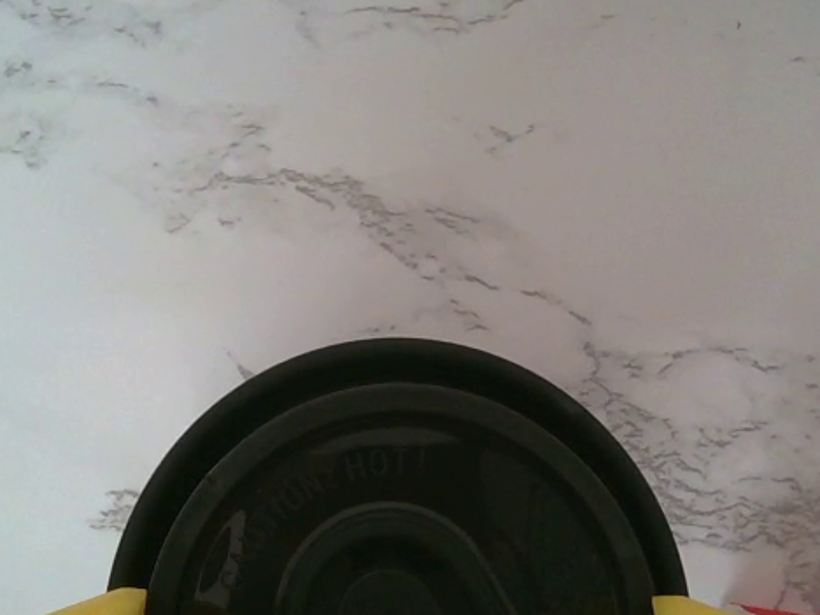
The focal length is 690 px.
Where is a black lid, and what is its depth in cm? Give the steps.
Position in the image: (402, 586)
Edge pixels: (118, 562), (675, 559)
Apparent size = √((675 − 118)² + (562 − 559)²) = 557 px
Real size ≈ 7.9 cm
Depth = focal length × real size / apparent size = 690 × 7.9 / 557 = 9.8 cm
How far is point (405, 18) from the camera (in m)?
0.199
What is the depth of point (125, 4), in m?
0.207
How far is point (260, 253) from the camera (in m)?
0.193
